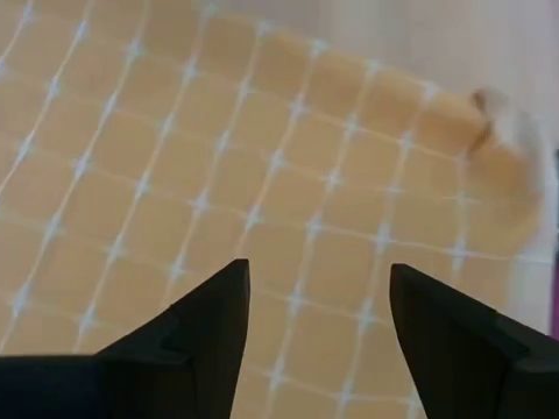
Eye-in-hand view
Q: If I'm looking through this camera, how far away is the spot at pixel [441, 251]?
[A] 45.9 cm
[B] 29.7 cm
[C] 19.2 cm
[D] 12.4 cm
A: C
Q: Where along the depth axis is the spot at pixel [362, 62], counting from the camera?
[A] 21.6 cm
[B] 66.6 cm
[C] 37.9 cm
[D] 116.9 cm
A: A
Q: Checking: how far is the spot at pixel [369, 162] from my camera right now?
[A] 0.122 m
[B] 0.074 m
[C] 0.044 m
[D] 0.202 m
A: D
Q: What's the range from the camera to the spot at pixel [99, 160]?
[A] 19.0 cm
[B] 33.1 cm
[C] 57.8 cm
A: A
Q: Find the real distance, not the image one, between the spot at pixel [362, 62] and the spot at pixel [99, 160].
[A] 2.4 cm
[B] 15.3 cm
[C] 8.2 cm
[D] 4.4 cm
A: B
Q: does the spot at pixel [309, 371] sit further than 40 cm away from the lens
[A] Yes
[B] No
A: B
